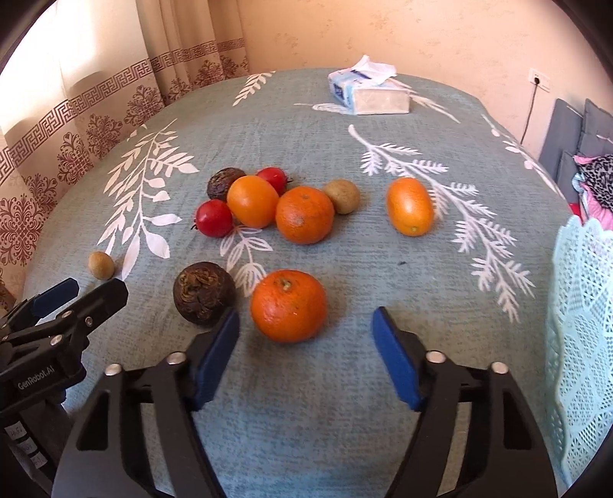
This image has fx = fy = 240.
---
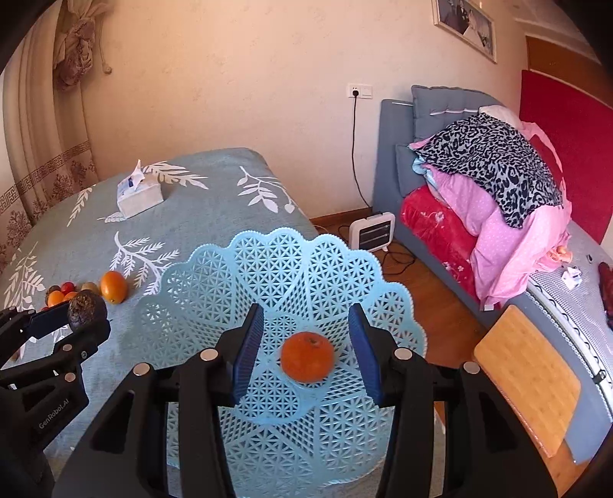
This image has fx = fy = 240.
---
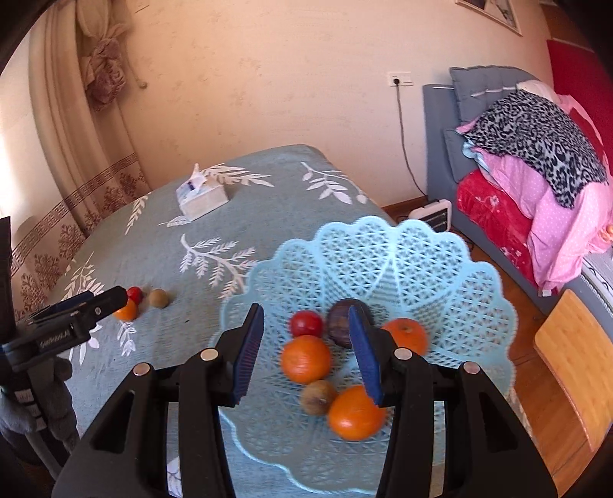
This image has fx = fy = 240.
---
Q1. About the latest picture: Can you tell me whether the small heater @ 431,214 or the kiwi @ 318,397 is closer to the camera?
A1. the kiwi

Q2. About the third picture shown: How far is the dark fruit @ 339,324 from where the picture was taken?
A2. 17.7 cm

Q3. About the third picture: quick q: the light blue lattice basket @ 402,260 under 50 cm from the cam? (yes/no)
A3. yes

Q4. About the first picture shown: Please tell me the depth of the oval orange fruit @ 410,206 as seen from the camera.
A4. 14.1 cm

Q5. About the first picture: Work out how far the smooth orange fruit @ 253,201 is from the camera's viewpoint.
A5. 15.9 cm

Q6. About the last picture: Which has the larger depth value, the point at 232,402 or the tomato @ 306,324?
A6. the tomato @ 306,324

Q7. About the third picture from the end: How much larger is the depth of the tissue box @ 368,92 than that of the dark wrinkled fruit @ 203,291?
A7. 13.8 cm

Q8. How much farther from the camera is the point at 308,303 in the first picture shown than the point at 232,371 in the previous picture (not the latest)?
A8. 3.8 cm

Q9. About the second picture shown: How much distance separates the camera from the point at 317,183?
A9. 144.2 cm

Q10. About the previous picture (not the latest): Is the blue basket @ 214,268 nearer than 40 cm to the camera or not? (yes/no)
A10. yes

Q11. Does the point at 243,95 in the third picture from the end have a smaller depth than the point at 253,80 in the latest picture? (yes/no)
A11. yes

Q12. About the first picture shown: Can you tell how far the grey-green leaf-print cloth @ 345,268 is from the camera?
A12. 14.9 cm

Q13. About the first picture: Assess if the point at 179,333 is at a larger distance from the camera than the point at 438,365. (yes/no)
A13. yes

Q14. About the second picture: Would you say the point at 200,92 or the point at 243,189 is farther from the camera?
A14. the point at 200,92

